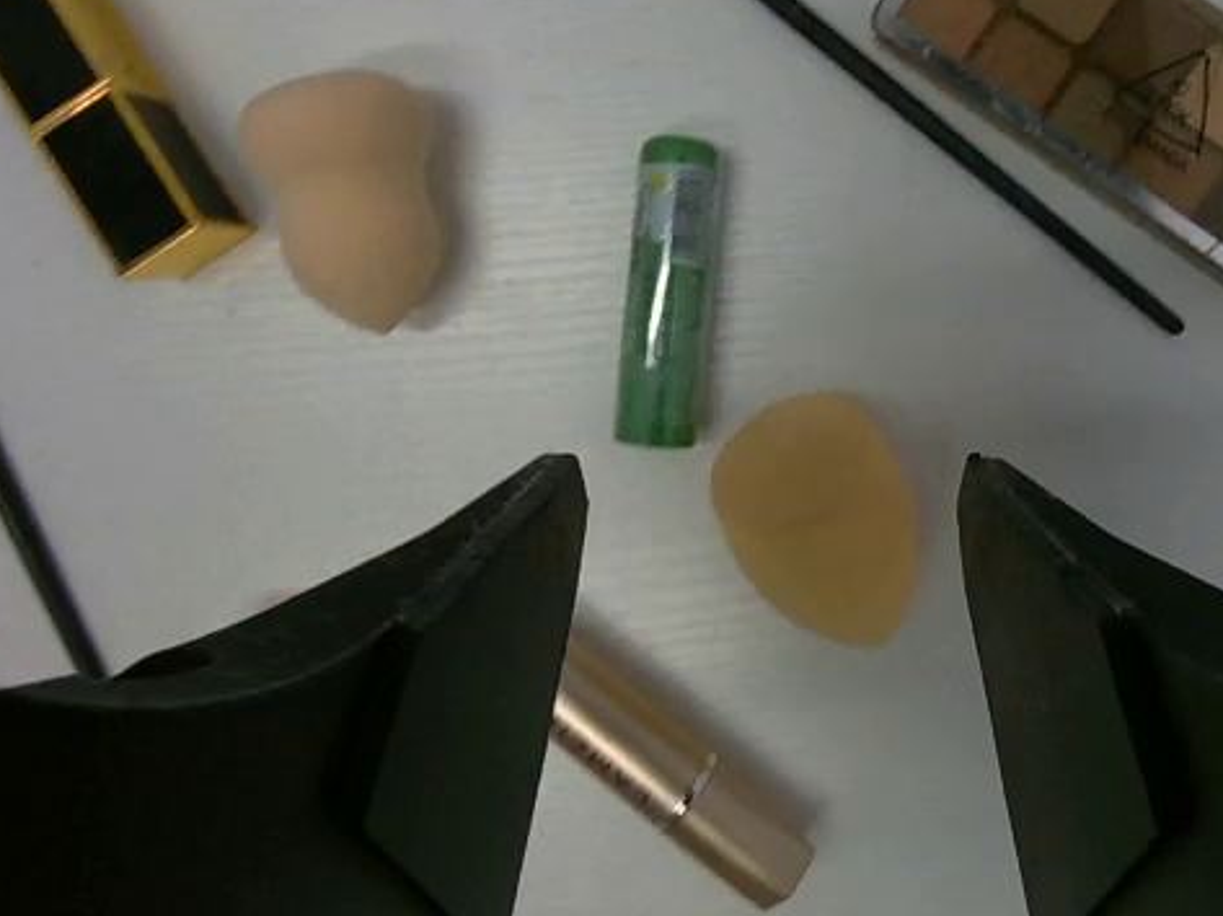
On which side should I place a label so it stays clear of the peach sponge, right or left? Left.
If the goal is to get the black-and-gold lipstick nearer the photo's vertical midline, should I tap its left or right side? Left.
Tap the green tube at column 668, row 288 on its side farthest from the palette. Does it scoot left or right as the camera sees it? Right.
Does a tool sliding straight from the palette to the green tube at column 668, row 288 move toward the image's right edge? No.
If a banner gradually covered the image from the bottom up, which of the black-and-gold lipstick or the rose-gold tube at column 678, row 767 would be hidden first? The rose-gold tube.
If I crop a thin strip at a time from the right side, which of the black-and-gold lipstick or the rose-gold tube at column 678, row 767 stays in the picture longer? The black-and-gold lipstick.
